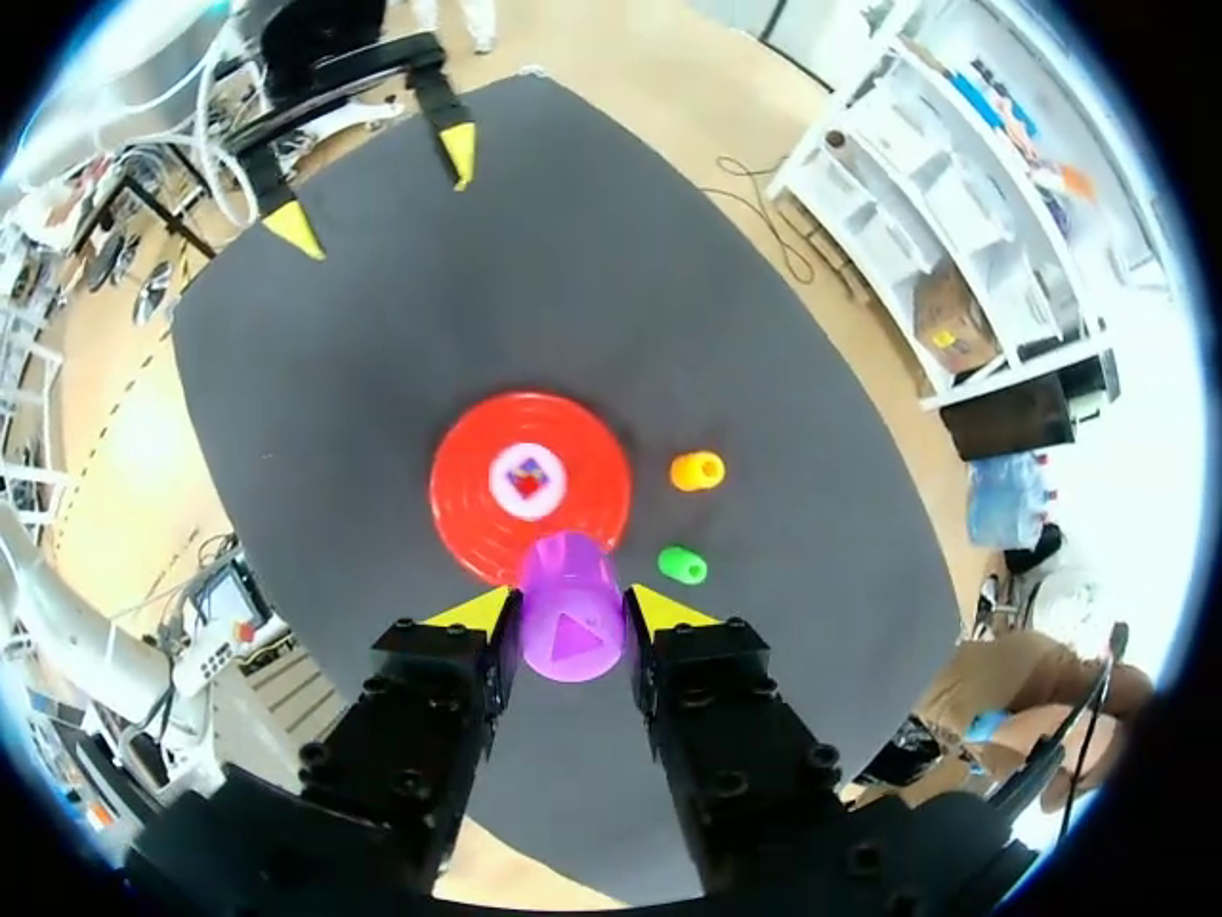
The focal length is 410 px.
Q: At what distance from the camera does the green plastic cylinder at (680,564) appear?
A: I'd estimate 0.318 m.
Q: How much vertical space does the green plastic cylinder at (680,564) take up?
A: Its top is 0.054 m up.
